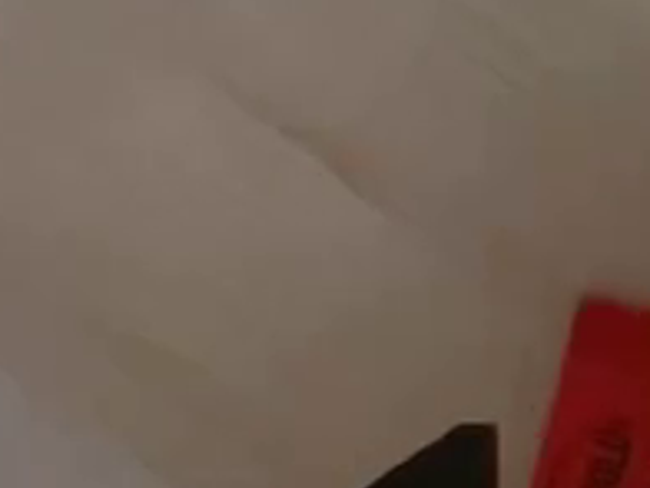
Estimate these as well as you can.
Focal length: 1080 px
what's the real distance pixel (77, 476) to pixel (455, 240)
2.4 in
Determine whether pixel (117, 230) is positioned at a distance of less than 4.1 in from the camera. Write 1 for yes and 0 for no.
0
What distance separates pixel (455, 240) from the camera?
5.6 in
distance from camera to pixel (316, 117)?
5.8 in
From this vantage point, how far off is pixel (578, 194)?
5.5 in
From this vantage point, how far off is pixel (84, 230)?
6.1 in
